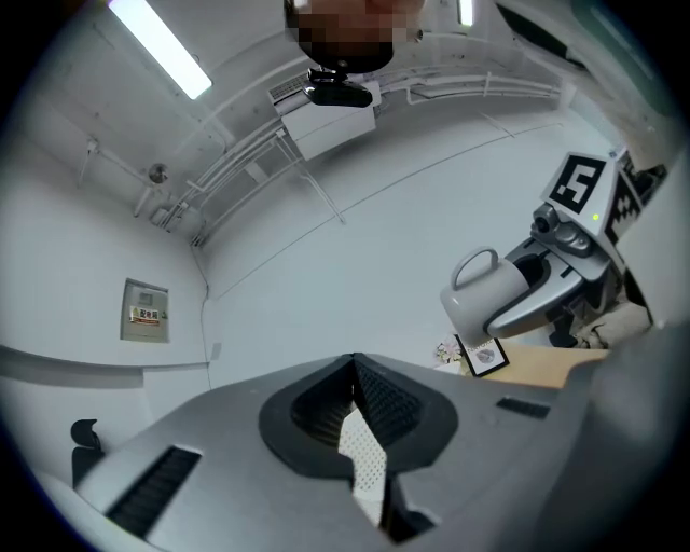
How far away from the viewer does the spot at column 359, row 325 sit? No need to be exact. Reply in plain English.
Measured from the camera, the spot at column 359, row 325 is 108cm away.
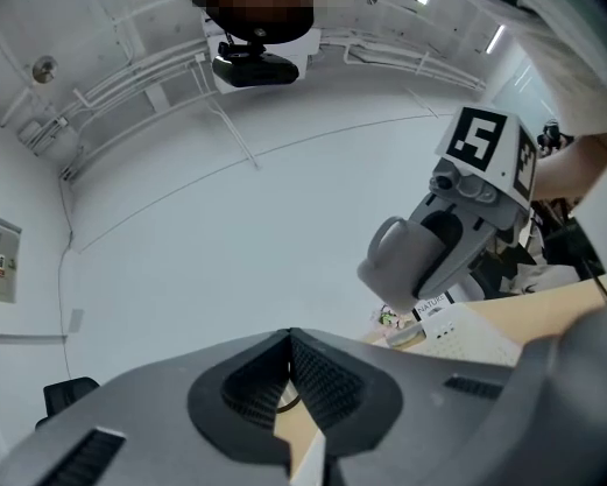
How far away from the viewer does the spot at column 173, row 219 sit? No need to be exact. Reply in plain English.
Measured from the camera, the spot at column 173, row 219 is 93cm away.
